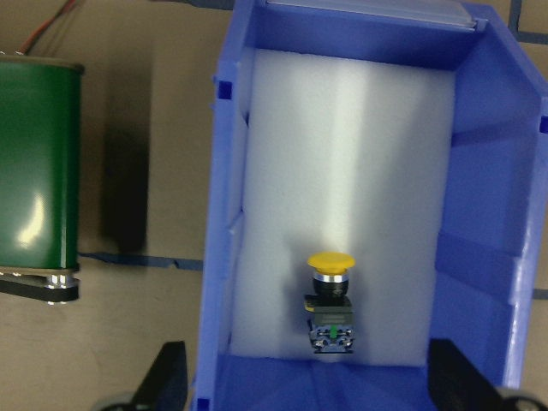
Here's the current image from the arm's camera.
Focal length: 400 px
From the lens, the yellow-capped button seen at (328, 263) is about 12.3 inches away.
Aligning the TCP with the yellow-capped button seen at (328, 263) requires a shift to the right.
